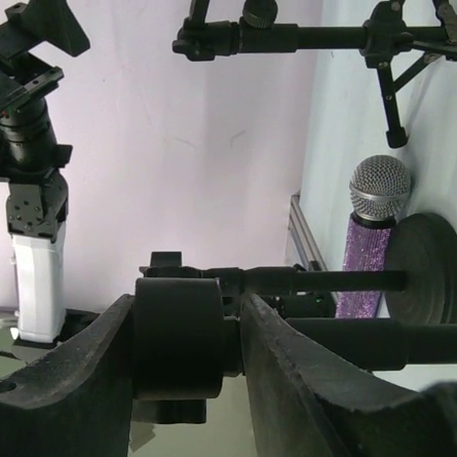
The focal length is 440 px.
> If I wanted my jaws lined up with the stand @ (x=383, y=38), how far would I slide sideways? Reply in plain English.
In the left-right direction, the stand @ (x=383, y=38) is displaced from the claw by 12.6 centimetres right.
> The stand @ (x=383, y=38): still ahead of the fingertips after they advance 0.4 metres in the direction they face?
nope
